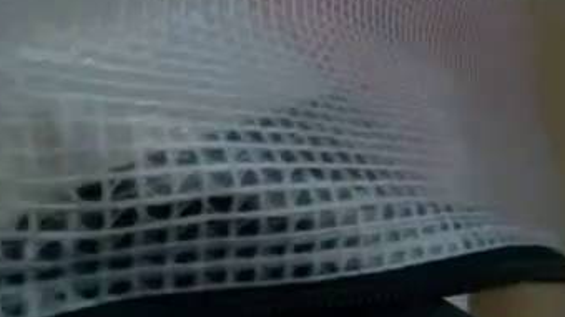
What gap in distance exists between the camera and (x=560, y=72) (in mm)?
307

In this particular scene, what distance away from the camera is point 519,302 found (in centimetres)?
24.9

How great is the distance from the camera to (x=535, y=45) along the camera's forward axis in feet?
1.03

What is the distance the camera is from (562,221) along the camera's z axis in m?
0.27
